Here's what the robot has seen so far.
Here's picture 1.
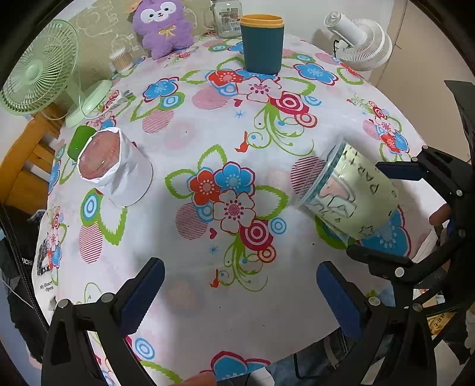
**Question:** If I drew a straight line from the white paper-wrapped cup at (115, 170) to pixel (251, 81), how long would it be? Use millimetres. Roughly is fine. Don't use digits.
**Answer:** Two hundred forty-five millimetres

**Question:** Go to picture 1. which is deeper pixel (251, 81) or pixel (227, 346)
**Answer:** Pixel (251, 81)

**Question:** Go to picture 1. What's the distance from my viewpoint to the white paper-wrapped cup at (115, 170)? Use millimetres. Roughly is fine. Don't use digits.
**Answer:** One hundred thirty-eight millimetres

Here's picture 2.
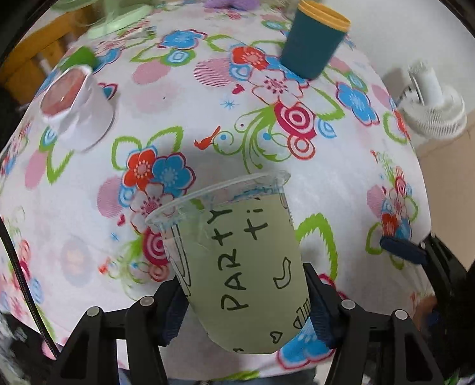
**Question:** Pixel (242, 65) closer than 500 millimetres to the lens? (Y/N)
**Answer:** Y

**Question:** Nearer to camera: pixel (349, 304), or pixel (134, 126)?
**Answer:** Pixel (349, 304)

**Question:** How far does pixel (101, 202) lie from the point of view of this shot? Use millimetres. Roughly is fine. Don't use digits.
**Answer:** One hundred fifty-three millimetres

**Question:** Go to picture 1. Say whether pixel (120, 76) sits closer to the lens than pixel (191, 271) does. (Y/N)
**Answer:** N

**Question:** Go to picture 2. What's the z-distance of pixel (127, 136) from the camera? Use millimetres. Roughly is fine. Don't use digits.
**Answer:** One hundred seventy-five millimetres

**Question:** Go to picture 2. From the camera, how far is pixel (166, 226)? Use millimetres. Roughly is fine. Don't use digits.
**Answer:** Seventy-eight millimetres

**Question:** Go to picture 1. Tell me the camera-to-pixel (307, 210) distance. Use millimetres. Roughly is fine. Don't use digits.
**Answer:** One hundred seventy-five millimetres

